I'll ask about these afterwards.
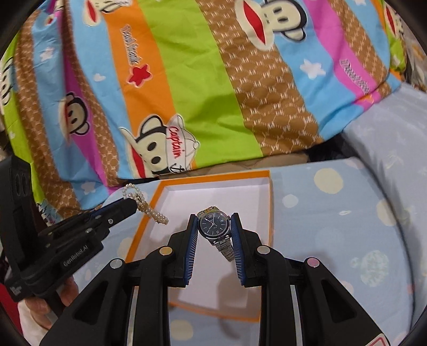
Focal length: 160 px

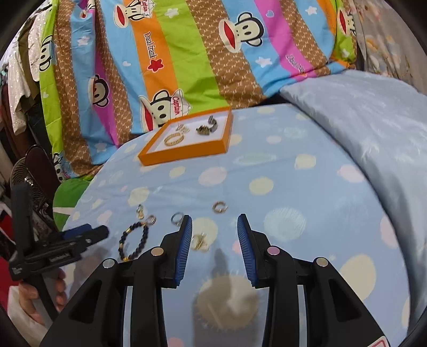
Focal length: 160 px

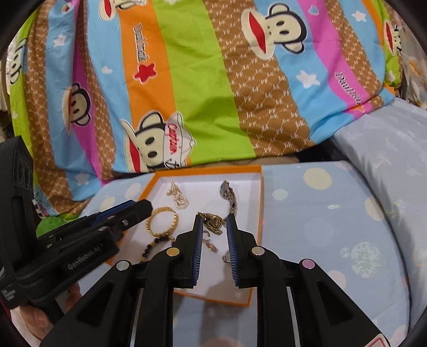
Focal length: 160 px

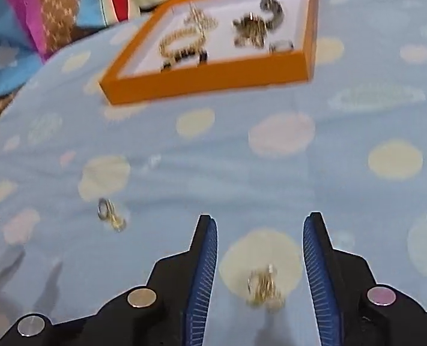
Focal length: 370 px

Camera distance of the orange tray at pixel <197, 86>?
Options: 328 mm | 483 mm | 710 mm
328 mm
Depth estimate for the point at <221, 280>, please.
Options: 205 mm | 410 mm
205 mm
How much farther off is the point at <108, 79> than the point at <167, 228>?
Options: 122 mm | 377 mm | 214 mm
122 mm
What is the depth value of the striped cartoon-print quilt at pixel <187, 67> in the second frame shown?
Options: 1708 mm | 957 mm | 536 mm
536 mm
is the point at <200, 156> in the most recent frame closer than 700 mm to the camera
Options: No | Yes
Yes
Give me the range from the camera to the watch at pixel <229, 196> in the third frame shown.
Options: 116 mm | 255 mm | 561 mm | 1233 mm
255 mm
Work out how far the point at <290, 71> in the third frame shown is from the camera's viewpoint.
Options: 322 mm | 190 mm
322 mm
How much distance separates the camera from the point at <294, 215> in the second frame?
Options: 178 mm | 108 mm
178 mm
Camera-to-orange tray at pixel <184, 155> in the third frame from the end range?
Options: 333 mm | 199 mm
333 mm
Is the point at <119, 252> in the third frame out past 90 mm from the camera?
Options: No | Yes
Yes
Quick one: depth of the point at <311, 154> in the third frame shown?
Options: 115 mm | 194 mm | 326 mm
326 mm
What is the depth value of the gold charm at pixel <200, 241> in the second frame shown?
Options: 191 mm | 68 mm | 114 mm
191 mm
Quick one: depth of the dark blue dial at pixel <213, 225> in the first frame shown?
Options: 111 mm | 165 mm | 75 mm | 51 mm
111 mm
